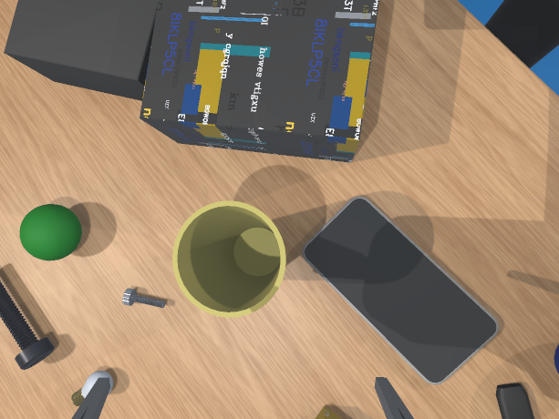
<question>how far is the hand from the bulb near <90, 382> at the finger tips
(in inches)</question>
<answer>about 10.3 in</answer>
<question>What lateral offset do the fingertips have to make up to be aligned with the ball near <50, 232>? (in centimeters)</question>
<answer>15.4 cm to the left</answer>
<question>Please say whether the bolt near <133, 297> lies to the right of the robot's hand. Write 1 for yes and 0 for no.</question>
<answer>0</answer>
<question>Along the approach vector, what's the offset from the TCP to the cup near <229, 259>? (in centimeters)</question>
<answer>about 19.2 cm</answer>
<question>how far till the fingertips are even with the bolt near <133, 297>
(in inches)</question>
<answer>about 7.9 in</answer>
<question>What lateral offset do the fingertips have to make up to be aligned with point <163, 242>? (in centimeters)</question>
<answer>6.8 cm to the left</answer>
